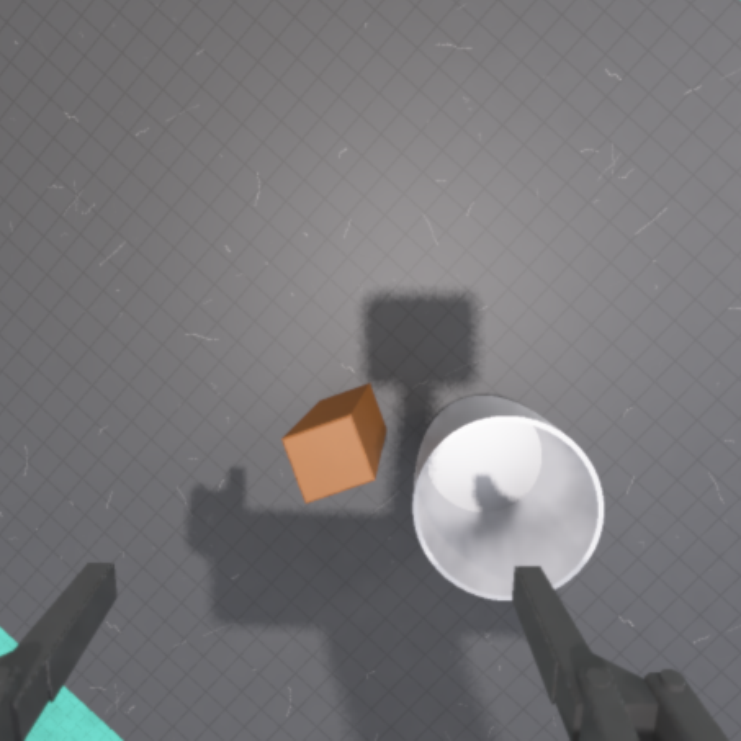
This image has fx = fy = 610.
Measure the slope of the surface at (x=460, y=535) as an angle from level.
87 degrees
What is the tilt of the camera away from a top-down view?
7 degrees
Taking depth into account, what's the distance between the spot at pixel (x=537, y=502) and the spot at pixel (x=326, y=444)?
0.133 metres
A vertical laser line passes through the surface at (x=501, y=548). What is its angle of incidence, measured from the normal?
87 degrees
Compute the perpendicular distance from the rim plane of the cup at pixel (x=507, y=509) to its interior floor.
0.086 metres
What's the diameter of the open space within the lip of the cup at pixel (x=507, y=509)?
0.070 metres
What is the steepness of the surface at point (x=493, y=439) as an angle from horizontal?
0 degrees
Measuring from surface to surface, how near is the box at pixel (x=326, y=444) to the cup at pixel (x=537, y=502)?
0.016 metres
